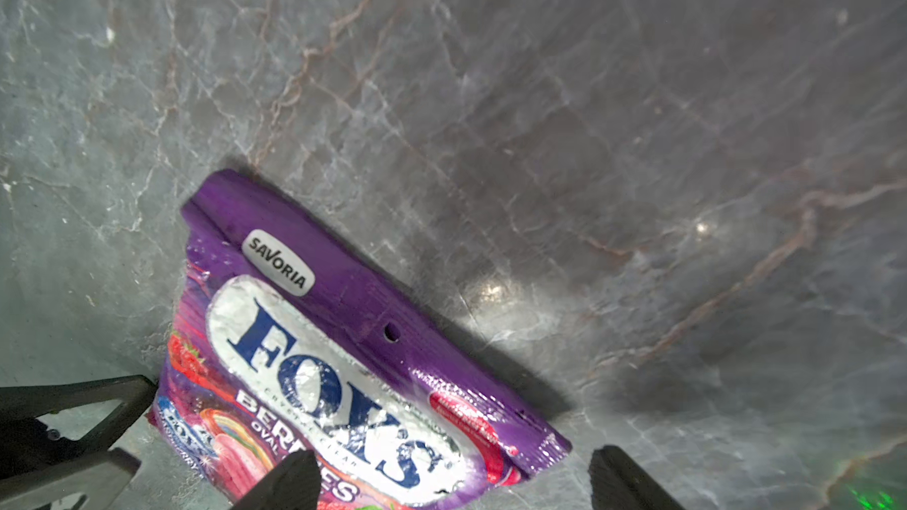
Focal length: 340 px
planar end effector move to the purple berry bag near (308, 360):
4.7 cm left, 2.0 cm up
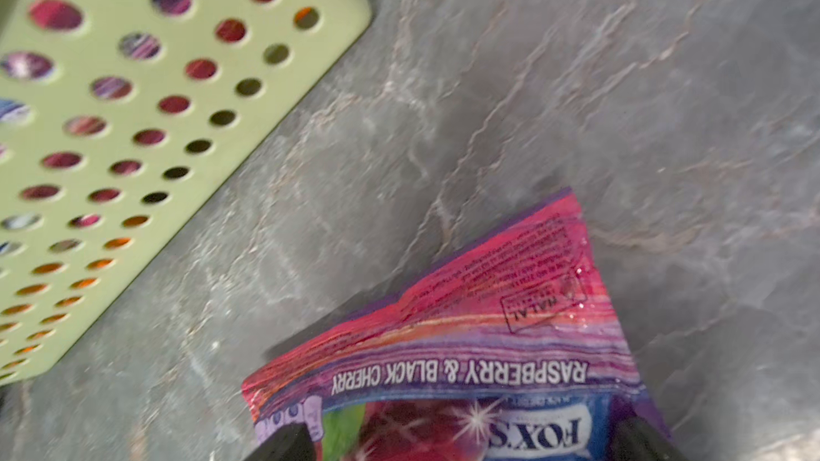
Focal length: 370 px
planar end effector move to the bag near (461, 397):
0.1 cm left, 1.3 cm up
